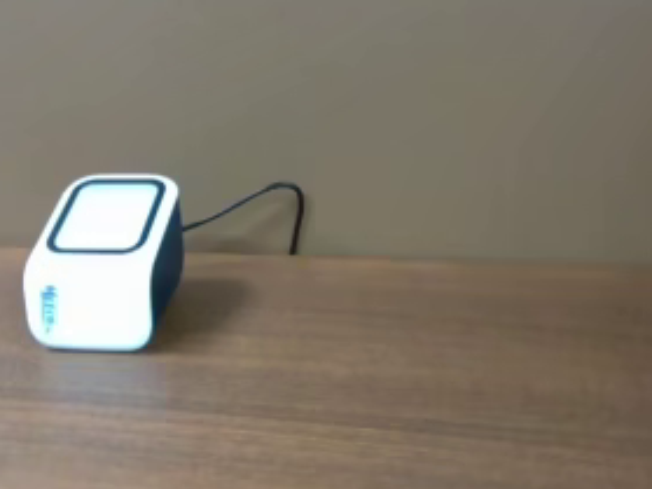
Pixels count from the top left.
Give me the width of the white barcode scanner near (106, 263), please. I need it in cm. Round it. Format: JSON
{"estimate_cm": 10}

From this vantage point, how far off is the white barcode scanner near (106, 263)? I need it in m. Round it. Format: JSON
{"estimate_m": 0.50}

